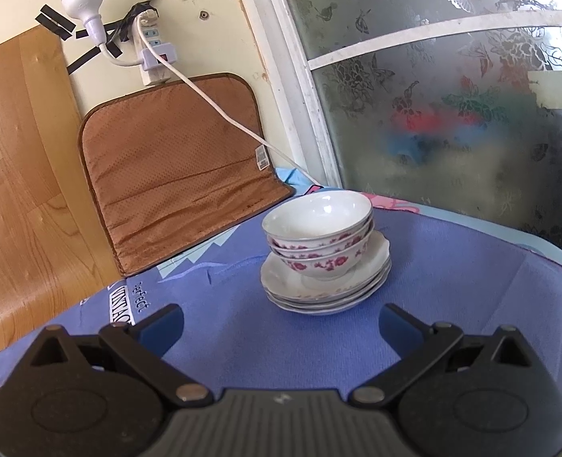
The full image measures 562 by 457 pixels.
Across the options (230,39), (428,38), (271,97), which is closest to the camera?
(428,38)

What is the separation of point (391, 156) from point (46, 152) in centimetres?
64.3

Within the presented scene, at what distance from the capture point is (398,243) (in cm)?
29.4

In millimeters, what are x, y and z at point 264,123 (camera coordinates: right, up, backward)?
(-37, 232, -637)

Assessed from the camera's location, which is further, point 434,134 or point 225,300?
point 434,134

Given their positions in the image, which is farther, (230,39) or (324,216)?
(230,39)

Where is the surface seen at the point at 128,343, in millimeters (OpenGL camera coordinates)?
(-44, -33, -74)

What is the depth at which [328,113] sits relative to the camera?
1.989 ft

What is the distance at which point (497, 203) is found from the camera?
383 millimetres

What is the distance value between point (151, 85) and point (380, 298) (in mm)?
518

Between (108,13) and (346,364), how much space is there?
67.9 cm

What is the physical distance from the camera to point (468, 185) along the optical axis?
420 mm

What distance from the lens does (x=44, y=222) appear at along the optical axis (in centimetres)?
42.4

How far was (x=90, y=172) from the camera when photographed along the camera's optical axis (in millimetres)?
448

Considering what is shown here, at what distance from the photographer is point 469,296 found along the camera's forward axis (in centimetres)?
19.7

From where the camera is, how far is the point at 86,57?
0.404 metres

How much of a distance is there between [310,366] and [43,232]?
1.716 feet

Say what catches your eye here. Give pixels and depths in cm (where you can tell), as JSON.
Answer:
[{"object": "frosted glass door", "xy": [469, 98]}, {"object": "power strip", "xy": [153, 77], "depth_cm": 45.8}, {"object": "white cable", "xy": [224, 114]}]
